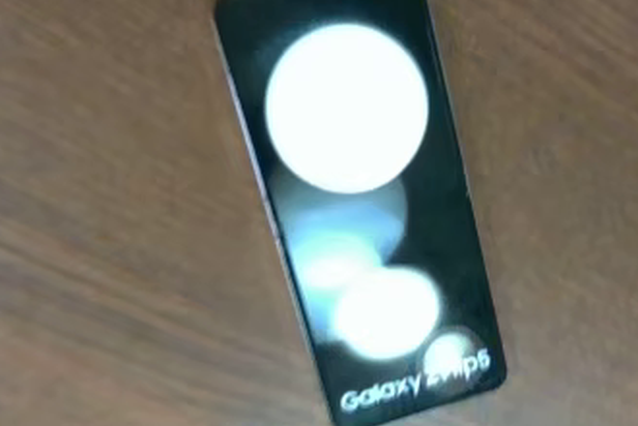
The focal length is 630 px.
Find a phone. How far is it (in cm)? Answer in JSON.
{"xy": [325, 33], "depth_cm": 22.6}
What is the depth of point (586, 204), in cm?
25.9
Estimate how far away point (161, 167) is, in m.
0.236
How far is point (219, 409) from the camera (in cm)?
25.4
